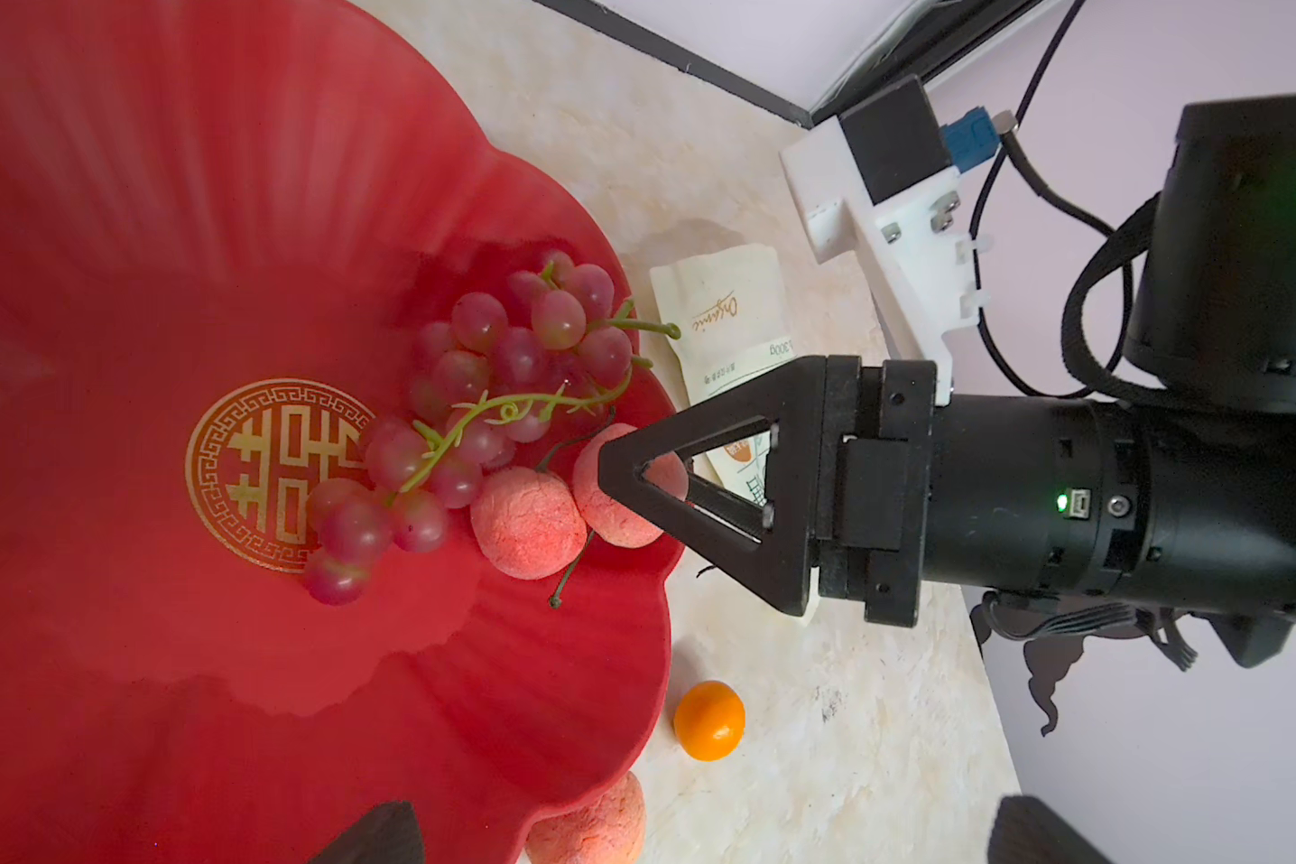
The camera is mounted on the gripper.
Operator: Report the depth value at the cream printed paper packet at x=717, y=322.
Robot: 34.5 centimetres
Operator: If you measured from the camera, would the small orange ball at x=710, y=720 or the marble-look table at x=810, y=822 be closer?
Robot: The small orange ball
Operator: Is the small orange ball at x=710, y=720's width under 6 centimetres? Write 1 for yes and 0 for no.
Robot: 1
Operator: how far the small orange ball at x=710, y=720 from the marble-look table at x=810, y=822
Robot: 12.3 centimetres
